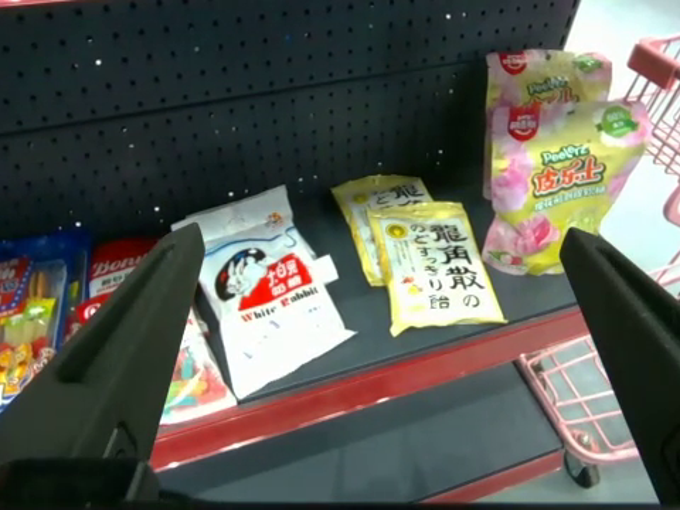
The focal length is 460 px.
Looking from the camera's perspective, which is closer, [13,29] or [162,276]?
[162,276]

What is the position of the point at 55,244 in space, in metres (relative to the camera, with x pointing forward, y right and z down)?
(0.559, -0.339, -0.012)

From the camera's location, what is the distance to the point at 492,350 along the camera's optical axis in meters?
0.529

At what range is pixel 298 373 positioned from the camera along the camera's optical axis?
478 mm

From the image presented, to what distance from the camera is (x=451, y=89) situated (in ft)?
2.029

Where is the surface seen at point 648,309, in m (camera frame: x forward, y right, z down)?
(0.096, 0.065, 0.012)

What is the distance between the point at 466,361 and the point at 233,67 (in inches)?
16.51

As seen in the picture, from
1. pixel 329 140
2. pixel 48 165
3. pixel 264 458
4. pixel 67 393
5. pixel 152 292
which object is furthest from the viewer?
pixel 264 458

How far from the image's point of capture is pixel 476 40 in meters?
0.581

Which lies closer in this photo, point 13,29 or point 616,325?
point 616,325

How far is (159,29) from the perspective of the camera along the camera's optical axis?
46.9 centimetres

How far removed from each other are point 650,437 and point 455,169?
640 mm

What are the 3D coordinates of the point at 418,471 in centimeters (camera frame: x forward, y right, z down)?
(78.8, 13.5, 37.3)

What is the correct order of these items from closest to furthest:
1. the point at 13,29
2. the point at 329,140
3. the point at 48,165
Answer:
the point at 13,29 < the point at 48,165 < the point at 329,140

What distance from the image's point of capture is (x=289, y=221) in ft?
1.846

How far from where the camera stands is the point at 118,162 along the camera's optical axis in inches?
21.49

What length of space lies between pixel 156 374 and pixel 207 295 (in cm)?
41.9

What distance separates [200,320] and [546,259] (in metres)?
0.404

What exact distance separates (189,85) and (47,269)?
26.3 cm

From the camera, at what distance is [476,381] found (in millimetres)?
886

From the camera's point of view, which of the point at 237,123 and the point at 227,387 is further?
the point at 237,123

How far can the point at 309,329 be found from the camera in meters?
0.489

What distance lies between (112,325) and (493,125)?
466mm
